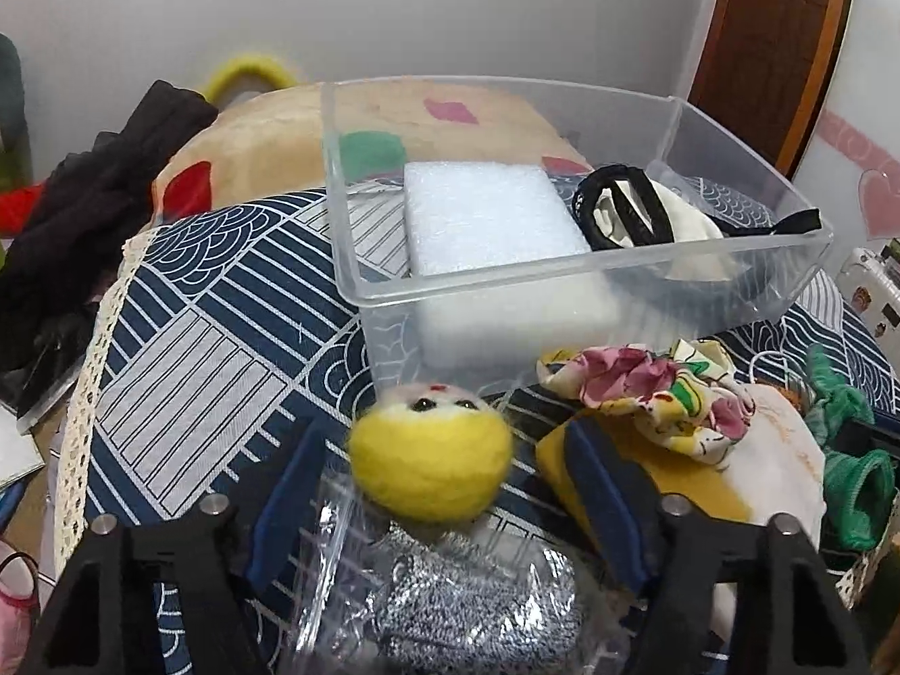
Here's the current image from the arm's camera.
Operator: If the robot collected items in top-down order as shown in the photo, which of the yellow felt doll located at (432, 459) or the white foam block located at (499, 223) would be collected earlier?
Robot: the white foam block
Operator: If image x increased to the left instead, would the x of the white foam block located at (499, 223) minus the x of the yellow sponge located at (702, 473) be negative or positive?
Robot: positive
Operator: If the yellow sponge located at (702, 473) were pushed sideways until it fit snugly against the white foam block located at (499, 223), which way would it travel in the photo, right or left?
Robot: left
Operator: Scanning sideways across the image, starting from which edge, right or left, would the floral cloth located at (647, 391) turn up later?
Robot: left
Operator: Compared with panning right, does panning the camera left carry less or more chance of the beige plush cushion located at (283, 135) blocking the middle of the view?
Robot: more
